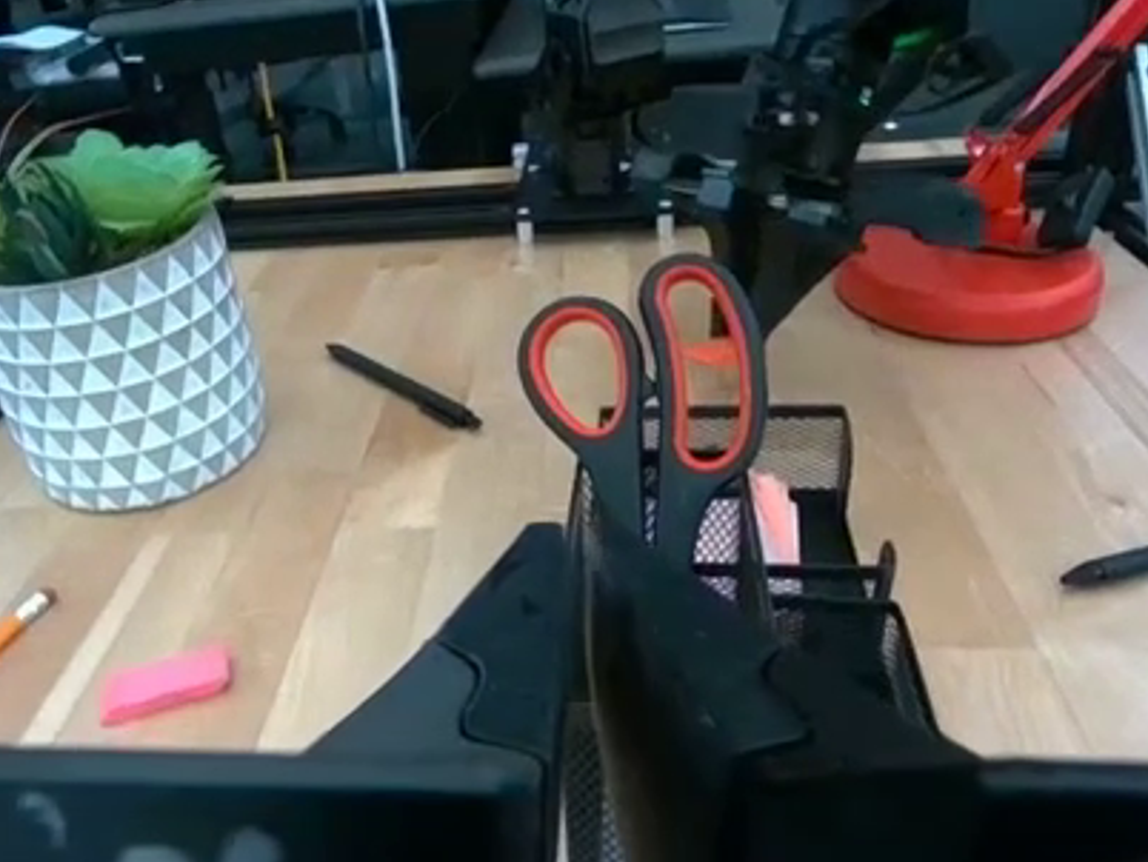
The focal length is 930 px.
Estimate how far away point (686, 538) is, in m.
0.271
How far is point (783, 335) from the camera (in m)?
0.554
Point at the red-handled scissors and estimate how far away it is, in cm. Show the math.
Location: (698, 472)
Opposite edges: (582, 458), (760, 340)
Size in the image = sqrt((760 - 582)^2 + (458 - 340)^2) = 214 px
Real size: about 6.4 cm
Distance = focal length * real size / size in the image = 930 * 6.4 / 214 = 27.8 cm
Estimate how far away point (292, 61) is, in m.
1.006
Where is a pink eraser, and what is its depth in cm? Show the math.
Location: (184, 680)
Opposite edges: (102, 703), (230, 664)
Size in the image = sqrt((230 - 102)^2 + (703 - 664)^2) = 134 px
Real size: about 5.0 cm
Distance = focal length * real size / size in the image = 930 * 5.0 / 134 = 34.7 cm
